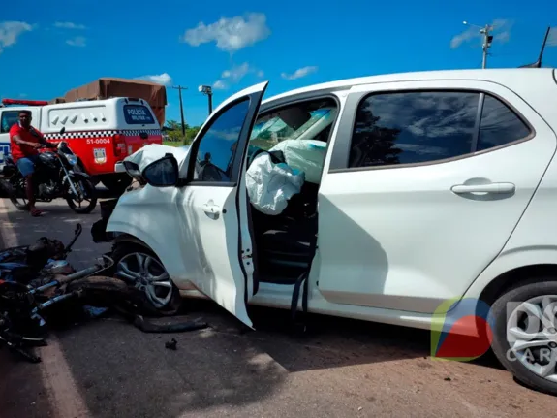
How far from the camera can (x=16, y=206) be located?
8.71 metres

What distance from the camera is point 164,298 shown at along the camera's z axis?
141 inches

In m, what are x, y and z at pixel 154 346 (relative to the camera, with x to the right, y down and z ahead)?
(-0.83, 0.92, 3.10)

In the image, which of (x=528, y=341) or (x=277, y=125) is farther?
(x=277, y=125)

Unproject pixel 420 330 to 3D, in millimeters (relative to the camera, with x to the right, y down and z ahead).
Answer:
(1029, 874, 3253)

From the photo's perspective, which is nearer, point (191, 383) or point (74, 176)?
point (191, 383)

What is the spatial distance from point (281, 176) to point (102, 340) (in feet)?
5.52

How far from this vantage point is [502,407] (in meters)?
2.27

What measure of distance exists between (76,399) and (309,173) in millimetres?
2043

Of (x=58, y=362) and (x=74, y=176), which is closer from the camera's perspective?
(x=58, y=362)

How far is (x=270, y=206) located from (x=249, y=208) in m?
0.18

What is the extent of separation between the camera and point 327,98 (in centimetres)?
295

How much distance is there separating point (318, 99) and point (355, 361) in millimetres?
1692

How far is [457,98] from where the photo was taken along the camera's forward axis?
249 centimetres

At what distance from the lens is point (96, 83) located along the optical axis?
54.9 ft

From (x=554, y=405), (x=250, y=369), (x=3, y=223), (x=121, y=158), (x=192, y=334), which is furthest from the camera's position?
(x=121, y=158)

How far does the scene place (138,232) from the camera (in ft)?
11.5

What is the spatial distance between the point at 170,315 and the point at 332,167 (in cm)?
179

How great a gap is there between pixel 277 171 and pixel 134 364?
154cm

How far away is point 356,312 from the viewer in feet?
9.01

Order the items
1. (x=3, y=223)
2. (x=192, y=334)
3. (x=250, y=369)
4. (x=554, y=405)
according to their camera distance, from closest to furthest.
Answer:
(x=554, y=405)
(x=250, y=369)
(x=192, y=334)
(x=3, y=223)

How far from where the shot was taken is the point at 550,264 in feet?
7.15

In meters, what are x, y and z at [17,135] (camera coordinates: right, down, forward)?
(-4.46, -1.26, 8.02)
